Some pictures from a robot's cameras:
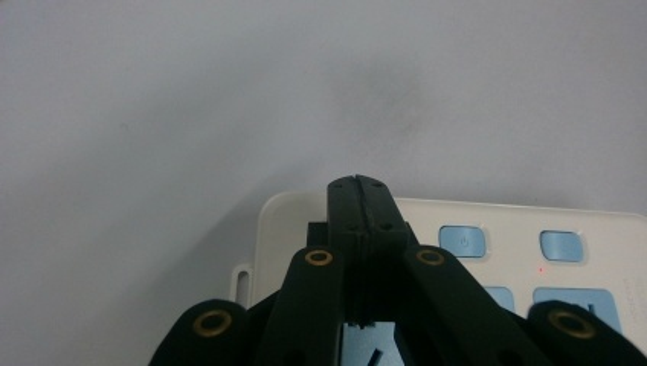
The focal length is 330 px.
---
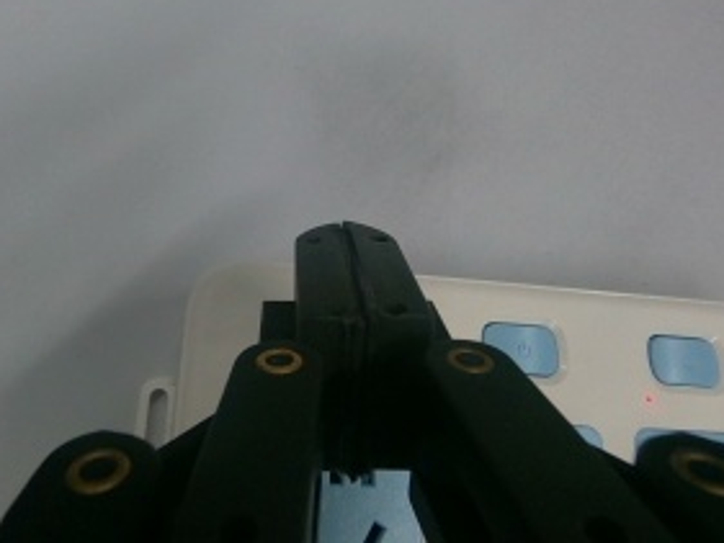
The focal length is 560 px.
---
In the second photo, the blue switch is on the right.
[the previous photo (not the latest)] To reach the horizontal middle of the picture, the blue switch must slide left.
